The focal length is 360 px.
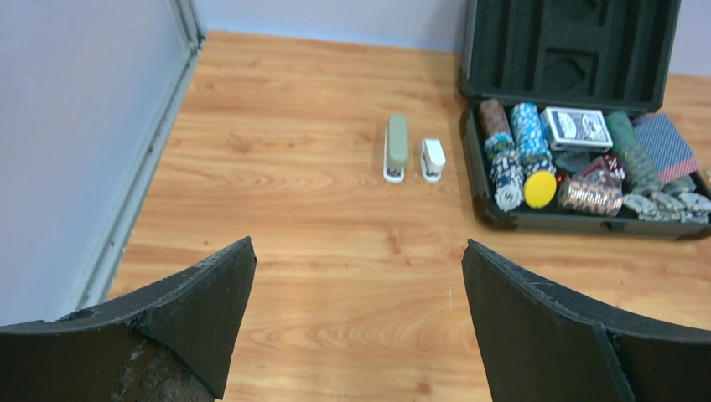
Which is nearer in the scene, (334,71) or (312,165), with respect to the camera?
(312,165)

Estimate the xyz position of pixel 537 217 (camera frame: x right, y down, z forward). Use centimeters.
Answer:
(21.9, 1.6, 45.0)

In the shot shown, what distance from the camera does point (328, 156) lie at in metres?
0.529

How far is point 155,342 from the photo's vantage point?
0.076 m

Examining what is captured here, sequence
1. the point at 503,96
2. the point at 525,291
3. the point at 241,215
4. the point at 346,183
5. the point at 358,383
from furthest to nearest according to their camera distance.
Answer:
1. the point at 503,96
2. the point at 346,183
3. the point at 241,215
4. the point at 358,383
5. the point at 525,291

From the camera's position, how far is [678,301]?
45.8 centimetres

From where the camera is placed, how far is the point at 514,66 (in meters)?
0.568

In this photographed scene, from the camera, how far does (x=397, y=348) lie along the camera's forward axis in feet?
1.294

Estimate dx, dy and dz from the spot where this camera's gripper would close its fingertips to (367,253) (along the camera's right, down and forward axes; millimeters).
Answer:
(8, 44, 303)

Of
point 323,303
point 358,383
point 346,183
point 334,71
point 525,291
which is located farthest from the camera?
point 334,71

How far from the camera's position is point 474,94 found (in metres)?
0.557

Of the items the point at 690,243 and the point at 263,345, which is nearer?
the point at 263,345

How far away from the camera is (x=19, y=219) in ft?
1.143

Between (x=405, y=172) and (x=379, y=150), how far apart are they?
0.054m

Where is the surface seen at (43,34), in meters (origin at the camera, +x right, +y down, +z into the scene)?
(-0.320, -0.170, 0.360)

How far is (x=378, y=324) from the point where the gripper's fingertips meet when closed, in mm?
283

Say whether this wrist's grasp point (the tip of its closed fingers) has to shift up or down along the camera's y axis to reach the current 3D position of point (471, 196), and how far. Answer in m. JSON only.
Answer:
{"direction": "up", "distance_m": 0.029}

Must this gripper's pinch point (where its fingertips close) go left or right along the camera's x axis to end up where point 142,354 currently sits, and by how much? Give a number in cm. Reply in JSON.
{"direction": "left", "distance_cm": 4.2}

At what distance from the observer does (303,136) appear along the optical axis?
0.545 meters

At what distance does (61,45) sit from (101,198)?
0.181 meters

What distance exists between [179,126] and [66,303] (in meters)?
0.268

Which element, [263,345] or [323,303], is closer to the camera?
[263,345]

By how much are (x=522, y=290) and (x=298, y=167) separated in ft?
1.458

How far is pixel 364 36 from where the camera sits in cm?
68.3

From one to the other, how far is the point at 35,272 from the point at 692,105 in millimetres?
1054

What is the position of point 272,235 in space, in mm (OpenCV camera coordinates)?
(-111, 39, 453)

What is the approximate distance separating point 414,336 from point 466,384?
7.2 centimetres
